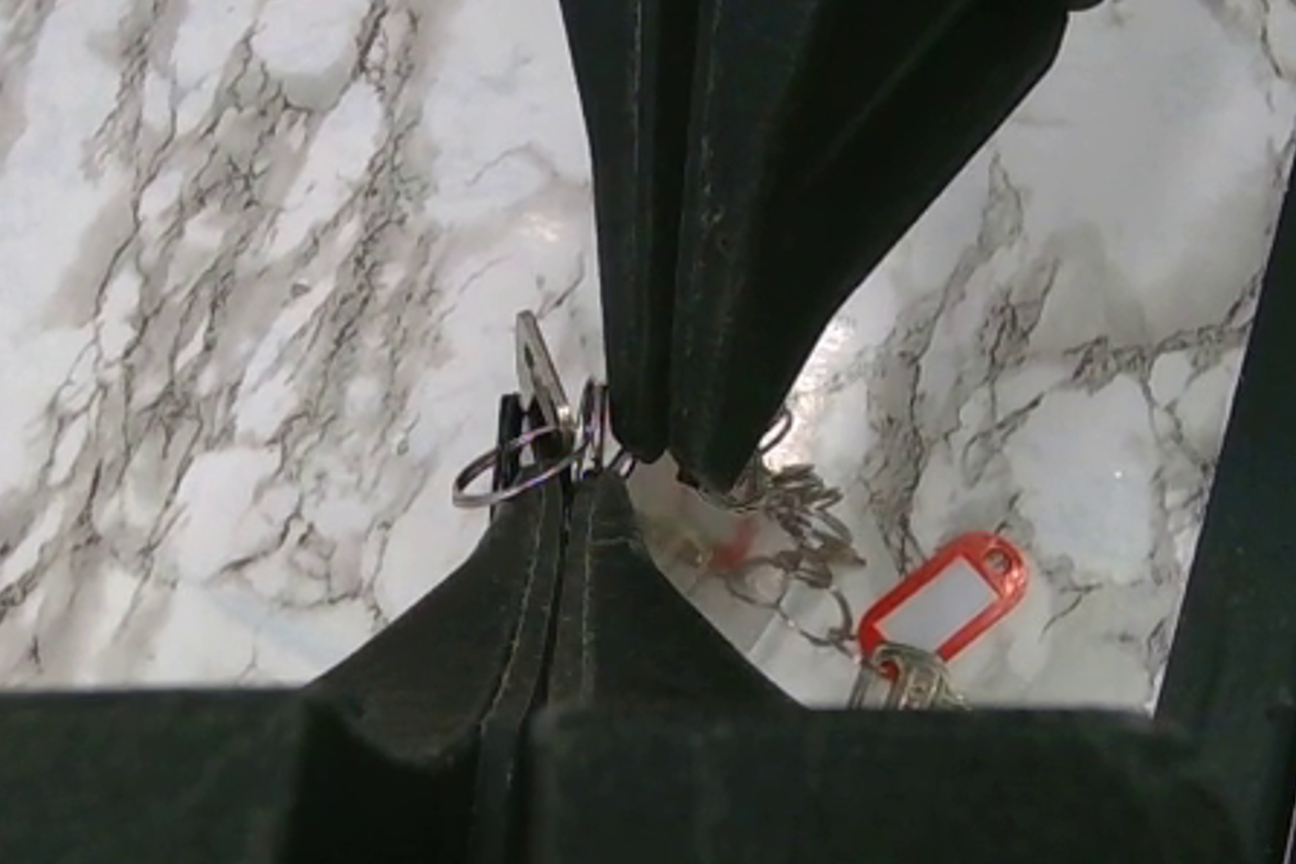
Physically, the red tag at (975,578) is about 3.9 centimeters in length.
